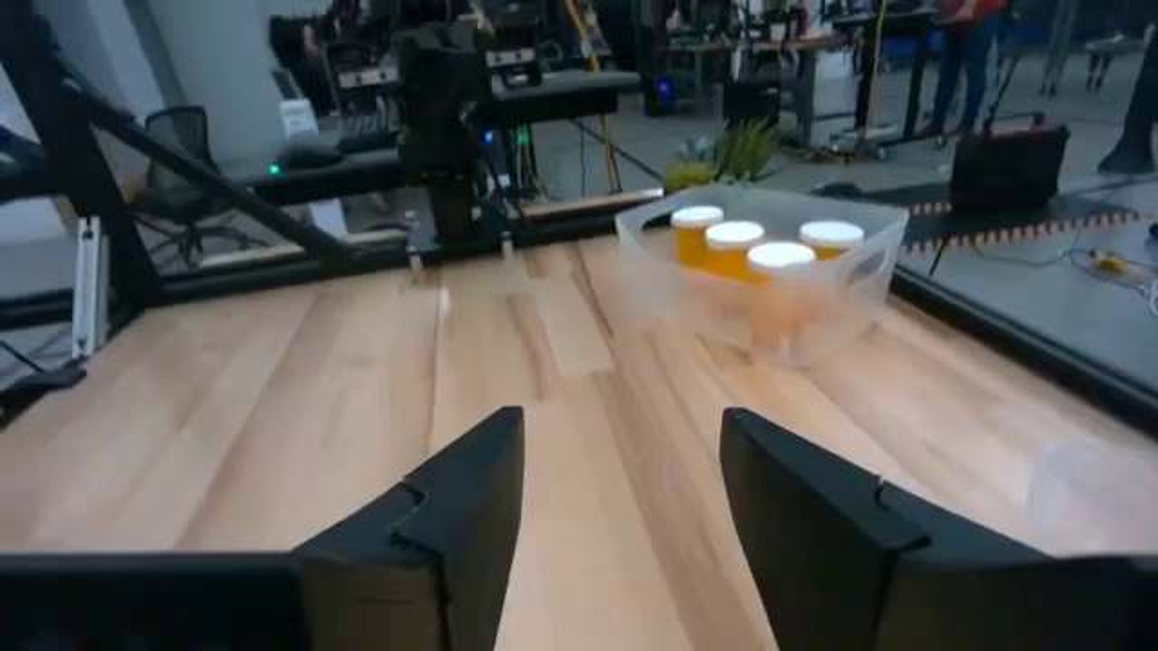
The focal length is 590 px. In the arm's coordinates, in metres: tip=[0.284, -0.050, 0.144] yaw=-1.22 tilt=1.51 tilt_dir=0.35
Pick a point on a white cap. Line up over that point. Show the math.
White cap: pixel (733, 234)
Where the gripper would land: below the image
Offset right in the image ≈ 0.108 m
Offset up in the image ≈ 0.361 m
Image right, in the arm's axes = (cos(yaw), sin(yaw)) = (cos(-1.22), sin(-1.22)) = (0.344, -0.939)
Image up, in the arm's axes = (-sin(yaw), cos(yaw)) = (0.939, 0.344)
Move = offset right * image right + offset up * image up = 0.108 * (0.344, -0.939) + 0.361 * (0.939, 0.344) = (0.376, 0.023) m
New position = tip + move = (0.284, -0.050) + (0.376, 0.023) = (0.660, -0.027) m
Length of the move = sqrt(0.376^2 + 0.023^2) = 0.377 m
Lined up already (within 0.02 m)? 0.377 >= 0.02, so no
